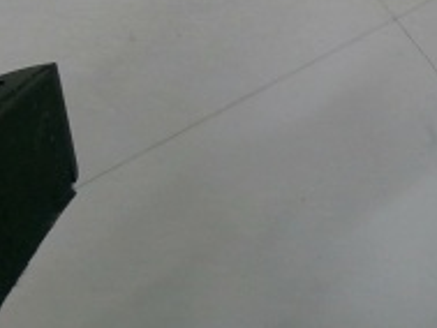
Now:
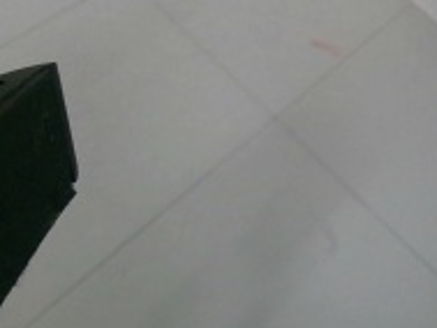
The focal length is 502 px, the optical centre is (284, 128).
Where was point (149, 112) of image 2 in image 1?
out of view
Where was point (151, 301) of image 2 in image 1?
[258, 153]
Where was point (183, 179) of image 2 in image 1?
[301, 56]
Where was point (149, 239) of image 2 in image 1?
[263, 101]
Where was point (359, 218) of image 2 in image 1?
out of view
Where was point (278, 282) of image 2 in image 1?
[375, 163]
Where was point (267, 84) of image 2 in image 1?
out of view
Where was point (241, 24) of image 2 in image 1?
out of view
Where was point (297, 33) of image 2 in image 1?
out of view
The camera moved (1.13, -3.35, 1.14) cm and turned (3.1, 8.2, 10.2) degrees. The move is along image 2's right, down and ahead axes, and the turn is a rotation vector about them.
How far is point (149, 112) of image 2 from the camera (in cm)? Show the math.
Same point in image 1: out of view, so can't triangulate
Estimated depth ≈ 18.8 cm
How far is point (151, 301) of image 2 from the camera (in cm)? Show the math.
Same point in image 1: (258, 153)
Lens distortion: small
With the camera's turn undone = (258, 153) rotated by (-3.1, -8.2, -10.2) degrees = (192, 192)
Shift in y = 192 - 301 = -109 px
Pixels from centre = 192 - 128 = 64 px
Depth = (focal length · move down - pixels from centre · move ahead) / shift = (502 · (-3.35) - 64 · 1.14) / (-109) = (-1681.7 - 72.96) / (-109) = -1754.66 / (-109) = 16.1 cm
